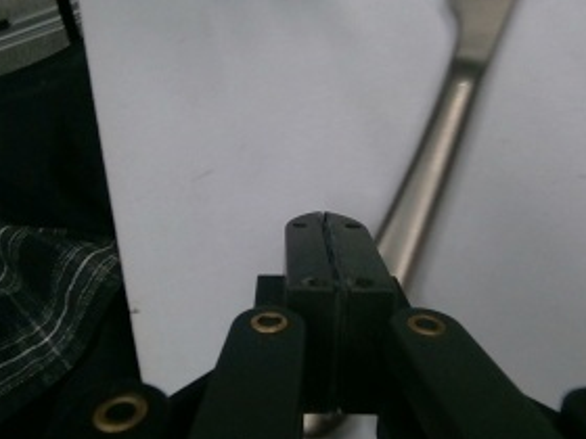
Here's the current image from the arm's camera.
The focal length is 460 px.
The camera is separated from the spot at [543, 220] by 12.5 centimetres.
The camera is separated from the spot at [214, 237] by 13.5 centimetres.
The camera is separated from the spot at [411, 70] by 14.6 centimetres.
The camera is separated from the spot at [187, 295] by 13.0 centimetres.
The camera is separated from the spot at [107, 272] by 18.9 centimetres.
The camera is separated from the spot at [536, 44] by 14.4 centimetres.
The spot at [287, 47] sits 15.6 centimetres from the camera.
